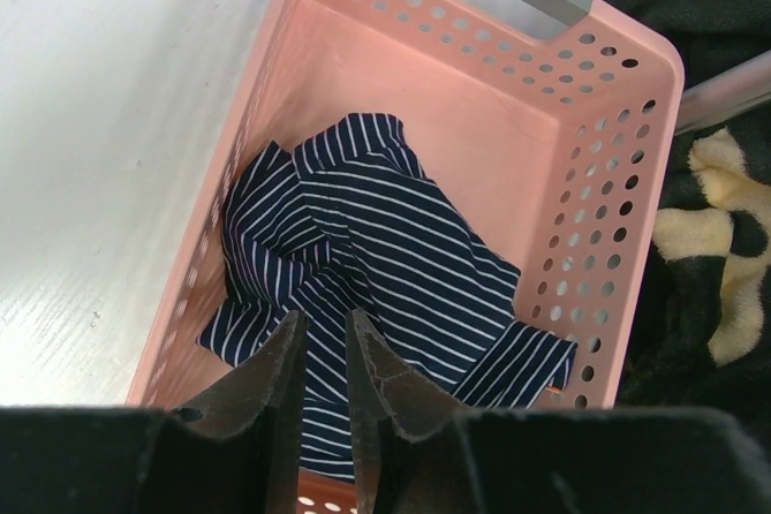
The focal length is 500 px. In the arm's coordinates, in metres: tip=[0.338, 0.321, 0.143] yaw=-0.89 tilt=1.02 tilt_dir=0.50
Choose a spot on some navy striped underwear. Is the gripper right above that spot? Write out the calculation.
Navy striped underwear: at (347, 233)
Going straight down, the gripper lands at: (260, 318)
Gap right in the picture ~ 0.034 m
Gap up in the picture ~ 0.041 m
Picture right, in the arm's axes = (cos(yaw), sin(yaw)) = (cos(-0.89), sin(-0.89)) = (0.629, -0.777)
Picture up, in the arm's axes = (-sin(yaw), cos(yaw)) = (0.777, 0.629)
Move = gap right * picture right + gap up * picture up = 0.034 * (0.629, -0.777) + 0.041 * (0.777, 0.629) = (0.053, -0.001) m
Goal = tip + move = (0.338, 0.321) + (0.053, -0.001) = (0.391, 0.320) m
Distance to move = sqrt(0.053**2 + (-0.001)**2) = 0.053 m
Lined up (within 0.02 m)? 0.053 >= 0.02, so no
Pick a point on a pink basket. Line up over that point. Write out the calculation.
Pink basket: at (537, 118)
Going straight down, the gripper lands at: (260, 318)
Gap right in the picture ~ 0.181 m
Gap up in the picture ~ 0.131 m
Picture right, in the arm's axes = (cos(yaw), sin(yaw)) = (cos(-0.89), sin(-0.89)) = (0.629, -0.777)
Picture up, in the arm's axes = (-sin(yaw), cos(yaw)) = (0.777, 0.629)
Move = gap right * picture right + gap up * picture up = 0.181 * (0.629, -0.777) + 0.131 * (0.777, 0.629) = (0.216, -0.058) m
Goal = tip + move = (0.338, 0.321) + (0.216, -0.058) = (0.554, 0.263) m
Distance to move = sqrt(0.216**2 + (-0.058)**2) = 0.224 m
Already lined up (within 0.02 m)? 0.224 >= 0.02, so no
